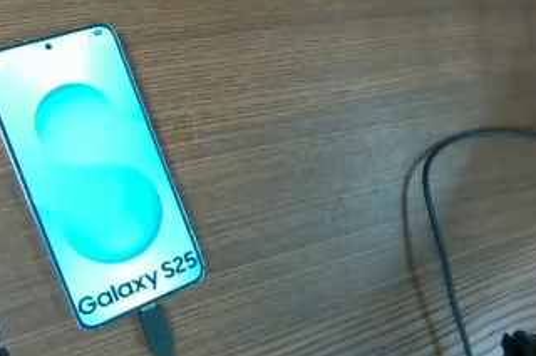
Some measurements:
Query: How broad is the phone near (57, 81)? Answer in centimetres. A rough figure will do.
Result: approx. 7 centimetres
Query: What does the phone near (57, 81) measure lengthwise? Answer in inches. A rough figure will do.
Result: approx. 6 inches
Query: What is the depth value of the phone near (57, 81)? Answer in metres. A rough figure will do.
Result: approx. 0.27 metres
